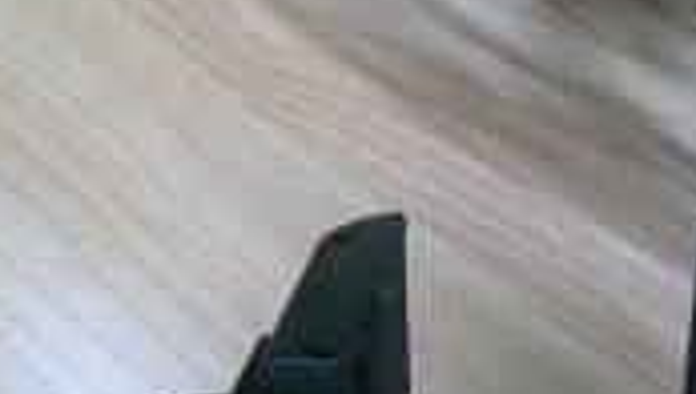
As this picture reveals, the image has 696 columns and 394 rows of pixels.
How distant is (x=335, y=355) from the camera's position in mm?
75

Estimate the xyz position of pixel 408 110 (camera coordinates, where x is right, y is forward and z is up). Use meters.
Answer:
(0.011, 0.158, 0.015)

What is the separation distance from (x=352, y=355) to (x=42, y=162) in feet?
0.374

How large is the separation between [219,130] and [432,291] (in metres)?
0.050

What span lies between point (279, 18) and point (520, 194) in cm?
5.7

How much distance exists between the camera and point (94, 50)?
0.177 m

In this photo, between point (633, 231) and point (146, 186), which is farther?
point (146, 186)

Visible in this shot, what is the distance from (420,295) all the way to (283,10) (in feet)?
0.200

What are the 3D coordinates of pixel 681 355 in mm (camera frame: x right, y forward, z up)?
(54, 135, -26)

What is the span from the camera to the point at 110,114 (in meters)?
0.172

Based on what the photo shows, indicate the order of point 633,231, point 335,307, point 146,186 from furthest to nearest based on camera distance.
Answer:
point 146,186 > point 633,231 > point 335,307

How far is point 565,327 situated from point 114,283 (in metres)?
0.080

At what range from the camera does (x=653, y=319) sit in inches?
5.42

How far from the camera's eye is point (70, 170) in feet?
0.559

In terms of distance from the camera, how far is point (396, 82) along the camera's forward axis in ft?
0.527

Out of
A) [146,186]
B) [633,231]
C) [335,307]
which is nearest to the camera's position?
[335,307]

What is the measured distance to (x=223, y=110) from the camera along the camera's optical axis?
0.547 ft

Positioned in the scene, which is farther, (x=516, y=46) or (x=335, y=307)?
(x=516, y=46)

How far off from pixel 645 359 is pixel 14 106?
0.125 metres

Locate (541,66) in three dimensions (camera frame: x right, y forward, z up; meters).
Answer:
(0.035, 0.155, 0.023)

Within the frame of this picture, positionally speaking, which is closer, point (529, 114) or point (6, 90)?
point (529, 114)

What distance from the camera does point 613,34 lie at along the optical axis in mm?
154

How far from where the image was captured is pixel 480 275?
14.7cm
